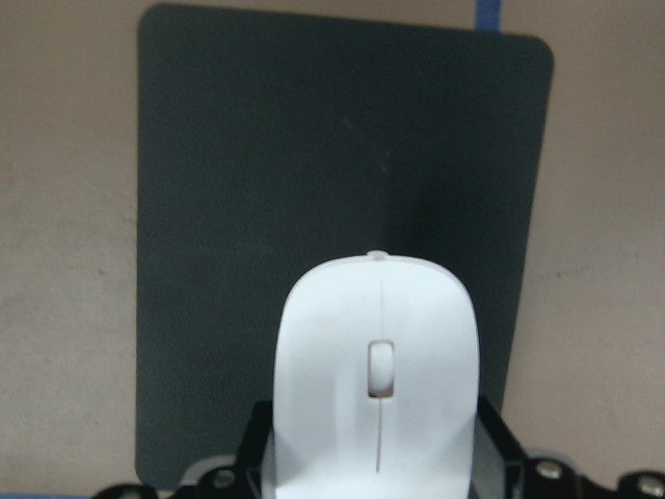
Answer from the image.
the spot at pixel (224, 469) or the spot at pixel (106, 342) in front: the spot at pixel (224, 469)
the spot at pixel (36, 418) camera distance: 217 millimeters
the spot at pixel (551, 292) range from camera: 209 millimeters
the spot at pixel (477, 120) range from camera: 195 millimeters
